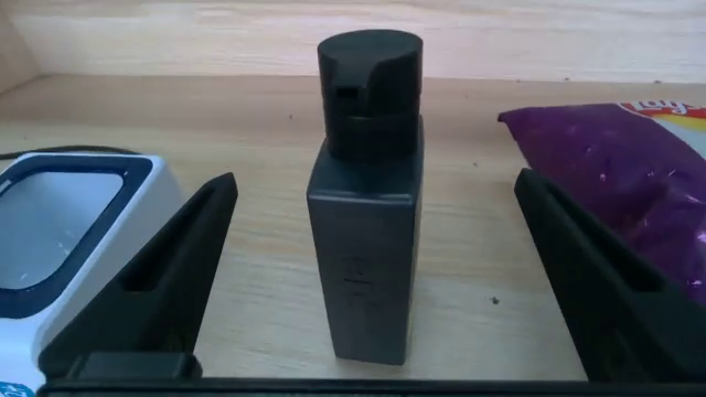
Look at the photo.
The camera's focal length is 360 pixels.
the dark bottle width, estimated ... 32 mm
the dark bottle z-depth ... 102 mm
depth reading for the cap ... 94 mm
